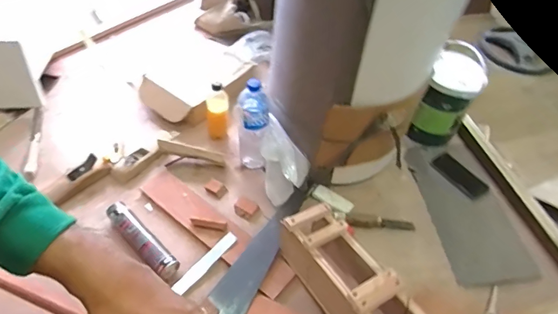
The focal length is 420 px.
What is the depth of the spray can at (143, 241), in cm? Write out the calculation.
Endpoints: (109, 206), (174, 275)
Real size ≈ 21.2 cm
Size in pixels = √((174 − 109)² + (275 − 206)²) = 95 px
Distance = focal length × real size / size in pixels = 420 × 21.2 / 95 = 93.7 cm
